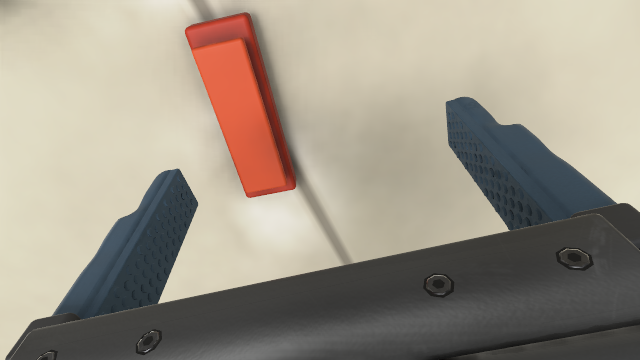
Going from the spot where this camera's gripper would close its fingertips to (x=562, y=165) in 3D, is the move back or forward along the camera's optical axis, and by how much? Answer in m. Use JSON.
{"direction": "back", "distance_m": 0.060}

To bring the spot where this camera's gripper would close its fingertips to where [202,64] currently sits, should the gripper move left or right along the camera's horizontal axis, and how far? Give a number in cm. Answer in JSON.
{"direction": "left", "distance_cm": 6.3}

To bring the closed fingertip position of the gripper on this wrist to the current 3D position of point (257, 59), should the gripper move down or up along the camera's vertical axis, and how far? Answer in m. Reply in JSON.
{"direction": "up", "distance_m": 0.061}

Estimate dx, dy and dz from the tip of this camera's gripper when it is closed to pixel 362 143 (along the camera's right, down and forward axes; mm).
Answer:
(34, -16, 110)

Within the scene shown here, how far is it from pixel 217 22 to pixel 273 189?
11.4 cm

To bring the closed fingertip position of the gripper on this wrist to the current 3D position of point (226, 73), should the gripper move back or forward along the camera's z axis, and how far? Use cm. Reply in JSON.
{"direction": "forward", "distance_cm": 5.5}

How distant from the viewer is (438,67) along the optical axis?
23.6 centimetres

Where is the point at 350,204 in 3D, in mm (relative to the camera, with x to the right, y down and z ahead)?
(24, 20, 290)

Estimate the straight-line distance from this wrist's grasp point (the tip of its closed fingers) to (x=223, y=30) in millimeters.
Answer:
106

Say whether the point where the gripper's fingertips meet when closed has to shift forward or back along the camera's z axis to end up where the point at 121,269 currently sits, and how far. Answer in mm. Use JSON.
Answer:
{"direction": "back", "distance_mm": 47}

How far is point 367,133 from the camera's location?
25.8 cm

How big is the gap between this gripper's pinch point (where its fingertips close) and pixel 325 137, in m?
0.109

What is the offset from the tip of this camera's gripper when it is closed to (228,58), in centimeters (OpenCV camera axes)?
(-4.8, -5.8, 5.1)

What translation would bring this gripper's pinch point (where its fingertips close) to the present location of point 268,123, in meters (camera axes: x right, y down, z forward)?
(-0.029, -0.025, 0.074)

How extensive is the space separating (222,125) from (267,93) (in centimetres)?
3.4

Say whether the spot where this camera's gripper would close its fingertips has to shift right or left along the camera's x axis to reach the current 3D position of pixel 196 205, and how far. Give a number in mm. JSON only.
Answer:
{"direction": "left", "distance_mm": 52}

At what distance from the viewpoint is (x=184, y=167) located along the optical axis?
0.878 feet

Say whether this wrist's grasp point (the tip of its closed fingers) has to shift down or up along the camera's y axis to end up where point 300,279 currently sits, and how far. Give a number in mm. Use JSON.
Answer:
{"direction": "down", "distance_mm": 28}

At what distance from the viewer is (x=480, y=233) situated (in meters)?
0.310

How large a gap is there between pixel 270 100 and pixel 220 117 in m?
0.033
